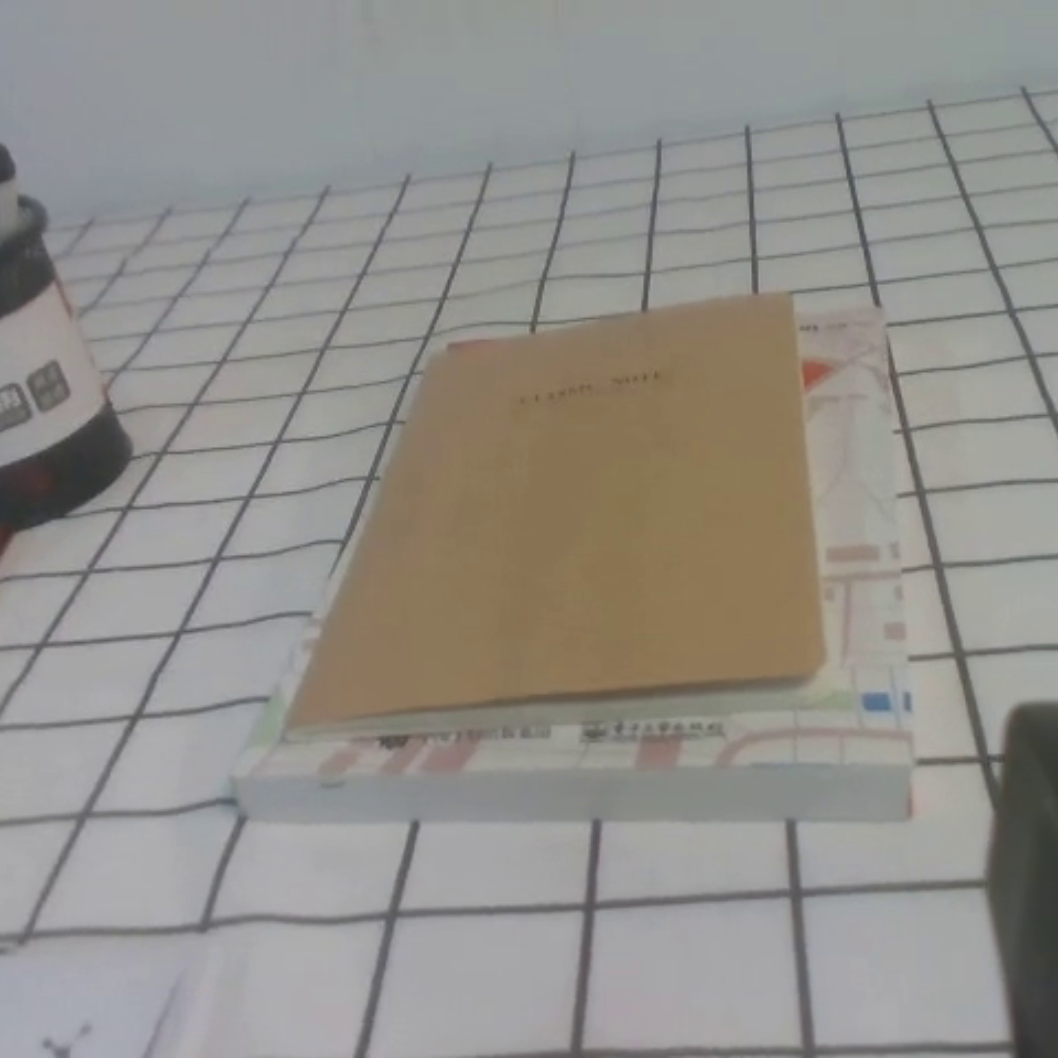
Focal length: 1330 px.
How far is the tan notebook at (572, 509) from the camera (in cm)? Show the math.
Real span: about 13.9 cm
Edge pixels: (363, 533), (808, 483)
Span in pixels = sqrt((808 - 363)^2 + (533 - 483)^2) = 448 px
Depth = focal length * real span / span in pixels = 1330 * 13.9 / 448 = 41.3 cm
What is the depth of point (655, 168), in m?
0.710
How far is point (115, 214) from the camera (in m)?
0.794
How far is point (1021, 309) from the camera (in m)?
0.518
